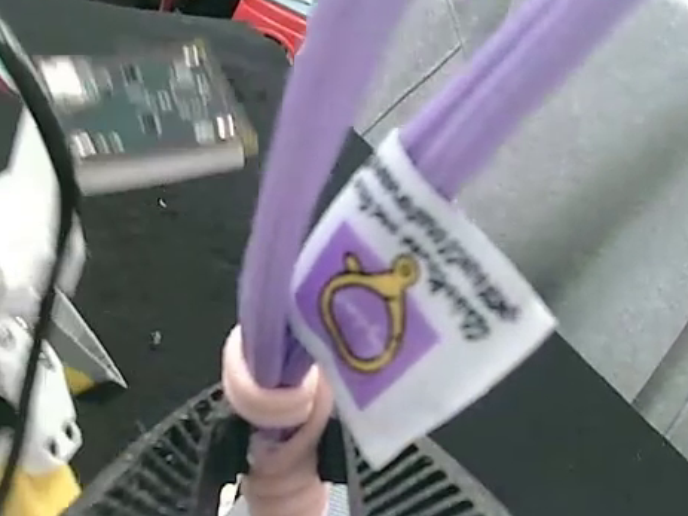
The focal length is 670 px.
| nearer of pixel (393, 510) and pixel (329, 430) | pixel (393, 510) |
| measured distance pixel (182, 314) to pixel (280, 406) | 290 millimetres |
| nearest to cam (pixel (630, 372)|pixel (214, 27)) | pixel (630, 372) |
| camera-to-pixel (182, 314) distance | 384 millimetres |
| distance from pixel (214, 27) to pixel (235, 191) | 283 millimetres |
